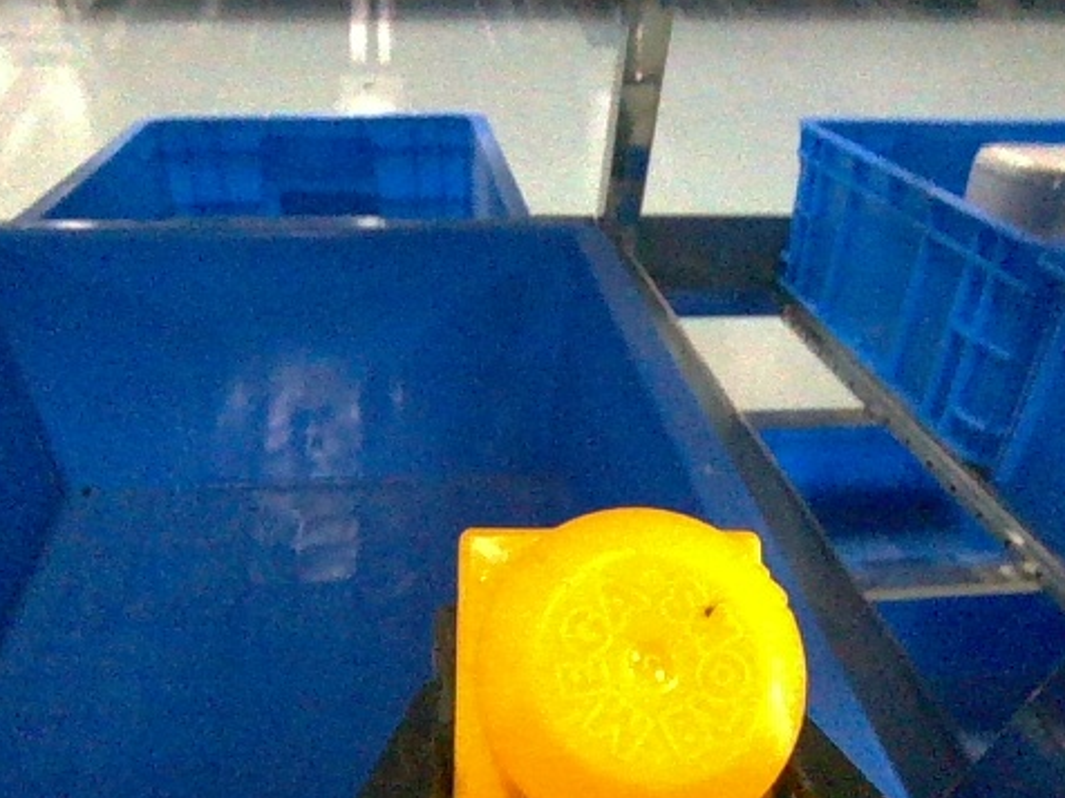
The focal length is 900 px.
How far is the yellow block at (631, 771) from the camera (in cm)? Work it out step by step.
Actual span ≈ 2.6 cm
Opposite edges: (455, 771), (779, 771)
Span in the image = 779 − 455 = 324 px
Depth = focal length × actual span ÷ span in the image = 900 × 2.6 ÷ 324 = 7.2 cm
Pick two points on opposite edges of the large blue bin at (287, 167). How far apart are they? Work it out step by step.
Actual span ≈ 33.9 cm
Opposite edges: (79, 169), (506, 166)
Span in the image = √((506 − 79)² + (169 − 166)²) = 427 px
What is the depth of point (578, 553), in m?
0.075
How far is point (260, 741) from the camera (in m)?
0.437
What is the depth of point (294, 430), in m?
0.563
